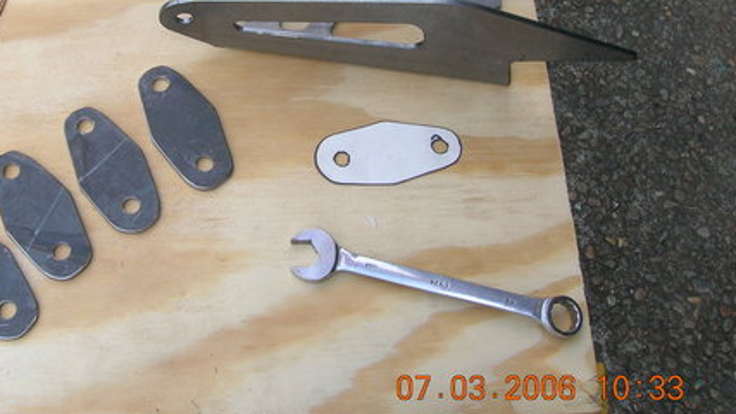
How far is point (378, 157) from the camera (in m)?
0.72
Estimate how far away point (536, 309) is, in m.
0.66
